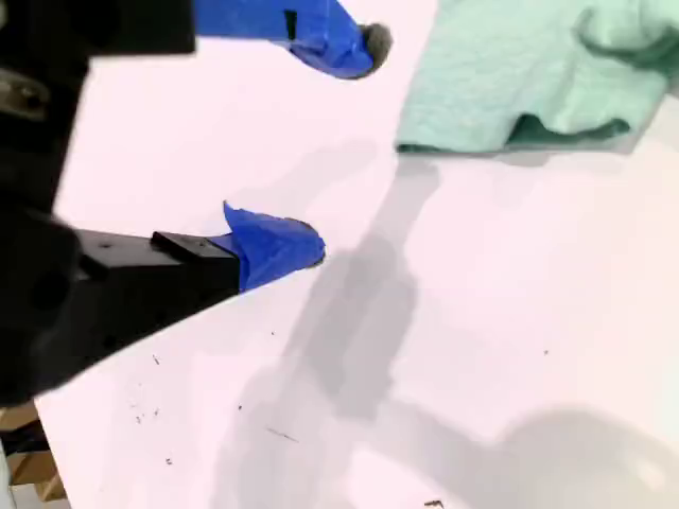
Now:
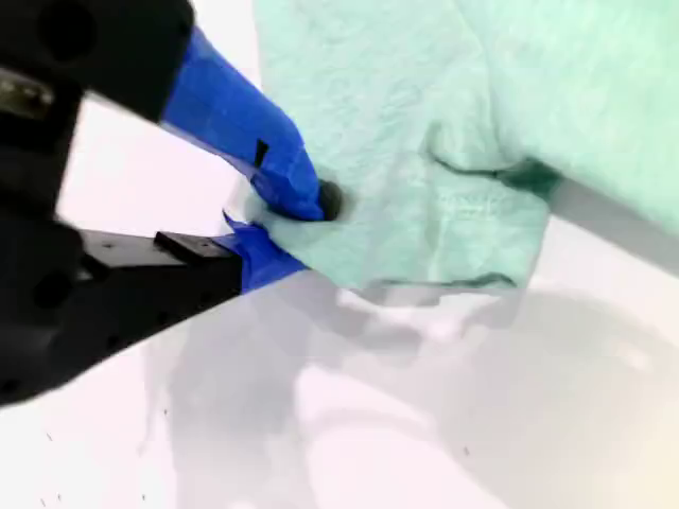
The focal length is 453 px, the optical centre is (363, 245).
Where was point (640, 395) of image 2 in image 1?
out of view
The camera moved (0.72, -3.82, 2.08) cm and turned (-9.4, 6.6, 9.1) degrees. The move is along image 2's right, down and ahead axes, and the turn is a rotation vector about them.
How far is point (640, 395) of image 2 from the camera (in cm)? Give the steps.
Same point in image 1: out of view, so can't triangulate
Depth ≈ 10.1 cm
